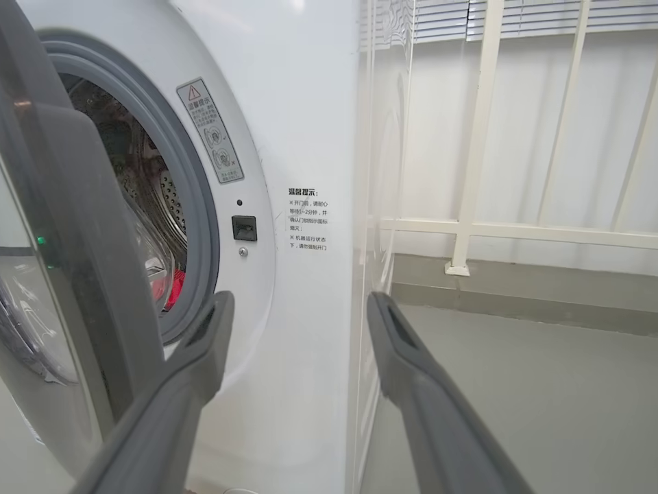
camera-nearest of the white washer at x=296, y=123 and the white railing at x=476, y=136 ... white washer
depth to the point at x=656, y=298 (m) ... 0.97
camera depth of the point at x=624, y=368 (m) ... 0.81
